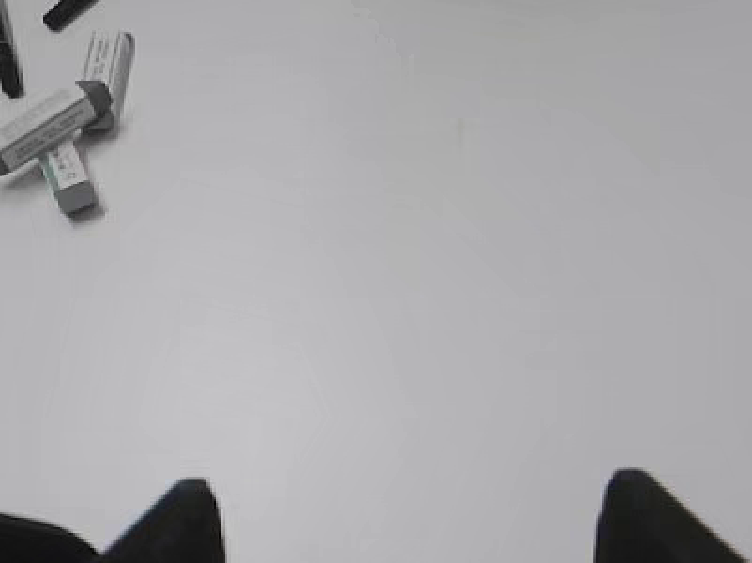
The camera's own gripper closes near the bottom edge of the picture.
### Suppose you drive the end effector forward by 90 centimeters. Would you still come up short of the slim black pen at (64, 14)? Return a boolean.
False

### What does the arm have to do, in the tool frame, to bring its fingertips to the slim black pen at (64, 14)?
16.2 centimeters to the left; 3.7 centimeters up; 38.0 centimeters forward

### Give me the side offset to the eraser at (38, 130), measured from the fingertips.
15.3 centimeters to the left

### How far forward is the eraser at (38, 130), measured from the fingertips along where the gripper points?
29.9 centimeters

